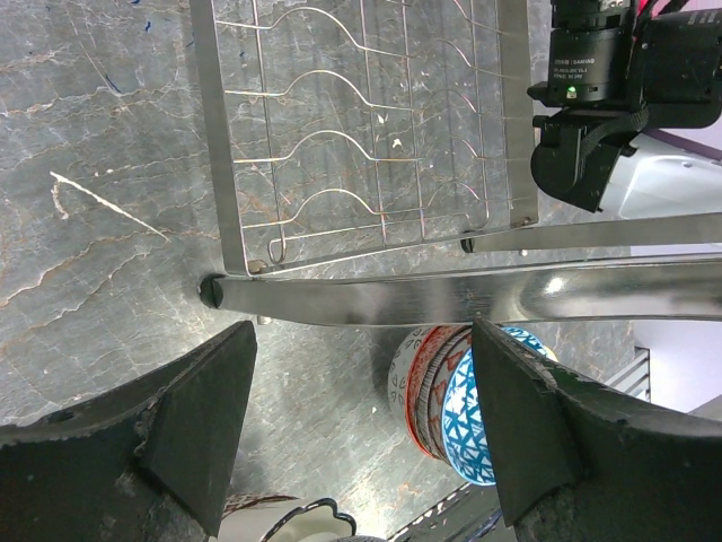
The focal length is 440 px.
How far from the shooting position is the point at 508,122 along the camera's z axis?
489mm

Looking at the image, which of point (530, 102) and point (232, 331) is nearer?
point (232, 331)

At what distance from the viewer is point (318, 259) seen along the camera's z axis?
339 mm

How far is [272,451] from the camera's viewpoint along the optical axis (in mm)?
319

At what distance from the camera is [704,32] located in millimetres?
275

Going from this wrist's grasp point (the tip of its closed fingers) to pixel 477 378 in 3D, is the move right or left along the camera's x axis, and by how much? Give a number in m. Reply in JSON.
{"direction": "right", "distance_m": 0.037}

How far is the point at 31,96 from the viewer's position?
0.740 ft

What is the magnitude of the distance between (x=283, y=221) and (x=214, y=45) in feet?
0.402

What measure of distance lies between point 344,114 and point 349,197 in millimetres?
65

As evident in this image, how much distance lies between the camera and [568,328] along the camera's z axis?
589 mm

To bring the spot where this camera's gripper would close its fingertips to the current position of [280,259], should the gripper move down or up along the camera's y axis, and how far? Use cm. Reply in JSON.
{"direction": "up", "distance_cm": 2.7}

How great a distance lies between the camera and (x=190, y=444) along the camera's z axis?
9.3cm

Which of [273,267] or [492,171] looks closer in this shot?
[273,267]

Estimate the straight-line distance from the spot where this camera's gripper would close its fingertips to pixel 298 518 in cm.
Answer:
13.0

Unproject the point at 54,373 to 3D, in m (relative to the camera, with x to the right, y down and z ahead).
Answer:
(-0.169, 0.056, 0.236)

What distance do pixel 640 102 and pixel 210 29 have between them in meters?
0.300

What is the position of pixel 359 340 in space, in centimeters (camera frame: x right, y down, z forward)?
(-0.7, 5.8, 36.6)

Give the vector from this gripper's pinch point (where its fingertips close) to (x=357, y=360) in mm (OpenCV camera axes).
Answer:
(-6, 56, 217)

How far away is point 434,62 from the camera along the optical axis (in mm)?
412

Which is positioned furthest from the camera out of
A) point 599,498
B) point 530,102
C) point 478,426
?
point 530,102

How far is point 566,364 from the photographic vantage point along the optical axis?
1.931ft

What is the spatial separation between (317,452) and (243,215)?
0.627 ft

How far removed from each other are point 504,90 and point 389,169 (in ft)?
0.655

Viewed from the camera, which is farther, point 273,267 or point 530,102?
point 530,102

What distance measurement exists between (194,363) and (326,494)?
0.964 ft

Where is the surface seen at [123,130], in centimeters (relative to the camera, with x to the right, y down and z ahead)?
(-14.1, -8.1, 25.3)

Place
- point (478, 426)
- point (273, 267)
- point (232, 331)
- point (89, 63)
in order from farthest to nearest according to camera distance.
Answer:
1. point (273, 267)
2. point (478, 426)
3. point (89, 63)
4. point (232, 331)
